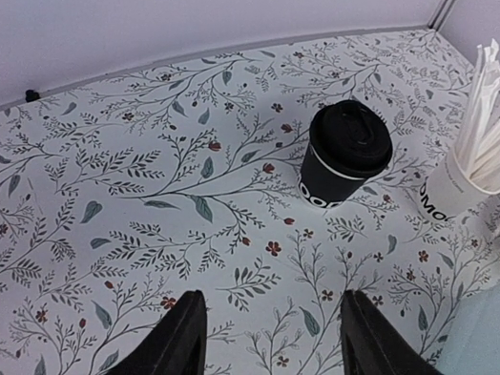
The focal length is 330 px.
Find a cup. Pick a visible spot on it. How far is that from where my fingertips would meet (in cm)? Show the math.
Where the fingertips would meet: pixel (274, 306), depth ≈ 9.4 cm
Cup: pixel (348, 151), depth ≈ 29.5 cm
Ahead = object depth − fingertip depth = 29.5 − 9.4 = 20.1 cm
Right of the fingertips ≈ 6.9 cm
Down from the fingertips ≈ -4.3 cm
Straight-line distance = √(ahead² + right² + down²) = √(20.1² + 6.9² + (-4.3)²) = 21.7 cm
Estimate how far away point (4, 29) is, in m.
0.311
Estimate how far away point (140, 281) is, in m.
0.290
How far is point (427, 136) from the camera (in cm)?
51.2
